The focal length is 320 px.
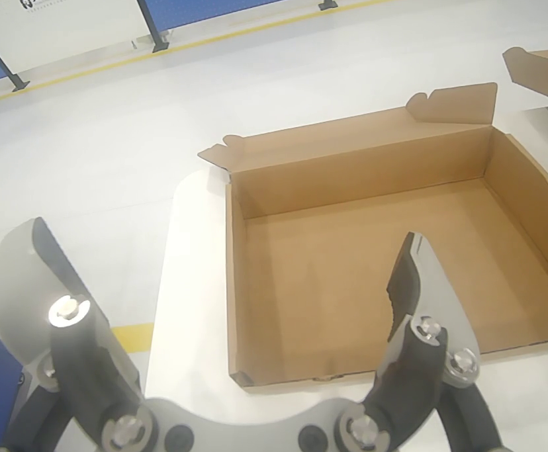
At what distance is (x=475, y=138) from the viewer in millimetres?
368

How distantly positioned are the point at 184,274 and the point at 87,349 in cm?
31.1

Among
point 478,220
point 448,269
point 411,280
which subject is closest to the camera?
point 411,280

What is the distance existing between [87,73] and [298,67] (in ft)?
6.38

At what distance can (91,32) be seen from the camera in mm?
2546

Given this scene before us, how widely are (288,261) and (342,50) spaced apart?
87.19 inches

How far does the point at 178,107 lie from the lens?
2.04m

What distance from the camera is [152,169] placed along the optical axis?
1.68m

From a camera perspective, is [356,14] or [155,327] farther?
[356,14]

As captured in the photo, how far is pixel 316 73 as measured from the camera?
2.01 meters

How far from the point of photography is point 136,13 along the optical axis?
8.183ft

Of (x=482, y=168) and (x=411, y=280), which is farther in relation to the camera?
(x=482, y=168)

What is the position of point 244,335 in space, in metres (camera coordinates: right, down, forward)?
(-0.025, 0.094, 0.273)

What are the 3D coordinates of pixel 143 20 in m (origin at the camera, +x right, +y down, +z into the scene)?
(-1.111, -1.752, 2.550)

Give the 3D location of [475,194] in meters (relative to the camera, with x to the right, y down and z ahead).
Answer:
(0.239, -0.038, 0.385)

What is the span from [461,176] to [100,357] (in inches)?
17.00

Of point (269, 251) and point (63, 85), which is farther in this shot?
point (63, 85)

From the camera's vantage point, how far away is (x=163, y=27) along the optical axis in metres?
2.62

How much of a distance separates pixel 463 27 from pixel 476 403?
2721 millimetres

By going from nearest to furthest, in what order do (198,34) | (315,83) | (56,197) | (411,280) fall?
(411,280), (56,197), (315,83), (198,34)

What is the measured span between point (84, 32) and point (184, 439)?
3427 millimetres

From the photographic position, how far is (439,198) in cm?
38.9

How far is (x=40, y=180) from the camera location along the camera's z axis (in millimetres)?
1788
